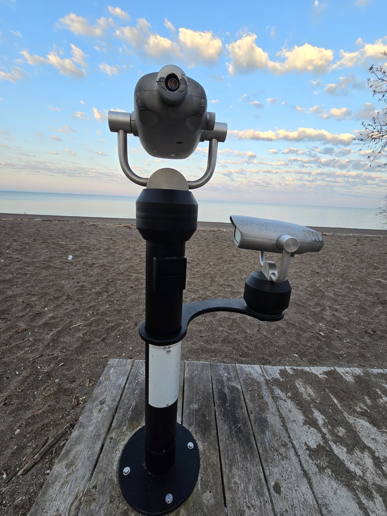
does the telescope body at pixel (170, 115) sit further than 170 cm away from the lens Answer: no
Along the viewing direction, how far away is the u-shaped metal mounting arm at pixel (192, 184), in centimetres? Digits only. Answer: 116.5
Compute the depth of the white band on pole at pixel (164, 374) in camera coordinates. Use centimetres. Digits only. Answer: 120.3
